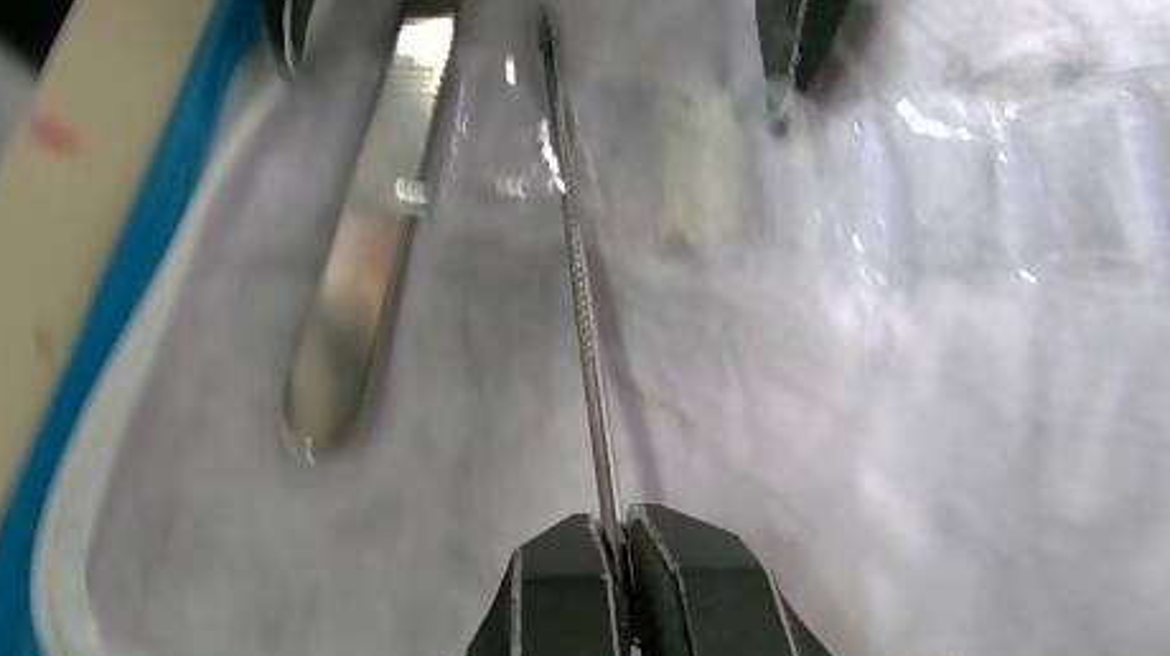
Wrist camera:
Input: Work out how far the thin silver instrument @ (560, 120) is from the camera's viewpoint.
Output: roughly 0.152m
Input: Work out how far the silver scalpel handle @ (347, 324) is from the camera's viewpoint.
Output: roughly 0.132m
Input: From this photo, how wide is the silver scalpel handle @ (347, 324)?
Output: roughly 0.010m
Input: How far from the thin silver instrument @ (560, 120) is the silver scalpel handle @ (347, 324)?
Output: roughly 0.049m
